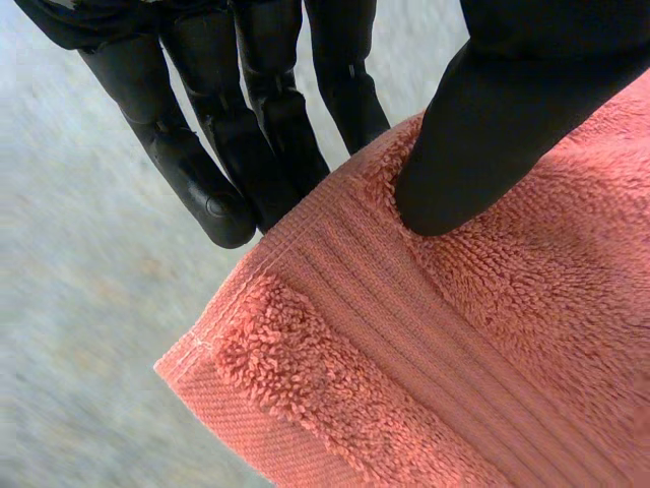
Which of the spot at pixel [376, 33] and the spot at pixel [129, 242] is at the front, depth-wise? Tell me briefly.
I'd say the spot at pixel [129, 242].
What's the camera depth reading for the spot at pixel [14, 177], in m? Tell me briefly.
0.498 metres or so.
What is the distance between the camera and the spot at pixel [116, 275], in m? Tell me briefly.
About 0.530 metres.
How long would a straight line from the spot at pixel [129, 242] to the spot at pixel [43, 169] be, in m? Tell me briefly.
Estimated: 0.139 metres.
Estimate how far from the lens the spot at pixel [124, 375] is. Give it in m. Tell me briefly.
Roughly 0.529 metres.
Judging from the image, how far is the spot at pixel [52, 180] from the spot at pixel [14, 177], in m? Tell me briefly.
My estimate is 0.041 metres.
What distance is there between the spot at pixel [124, 375] and the spot at pixel [376, 33], in m? Tell me briefly.
0.654 metres or so.
depth of the spot at pixel [43, 169]
Give it in m. Tell me briefly.
0.508 metres.
